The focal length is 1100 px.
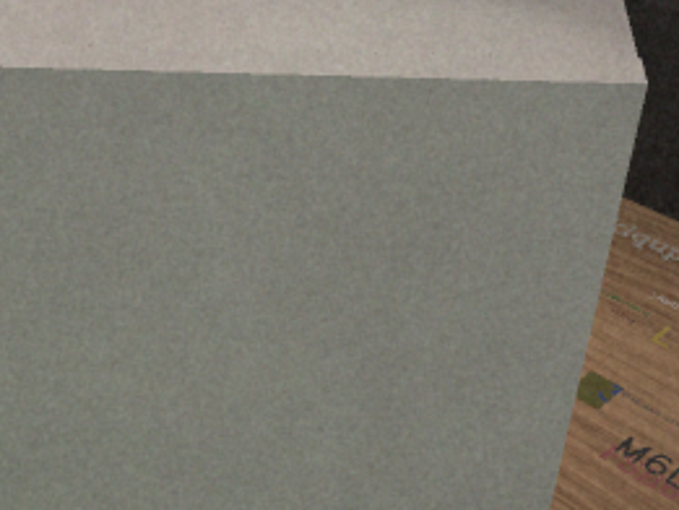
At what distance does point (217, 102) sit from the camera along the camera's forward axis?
0.305 m

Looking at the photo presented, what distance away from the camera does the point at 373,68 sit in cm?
30.1

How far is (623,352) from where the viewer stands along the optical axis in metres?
1.000

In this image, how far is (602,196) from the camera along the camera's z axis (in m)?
0.314

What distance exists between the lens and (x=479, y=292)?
1.103ft
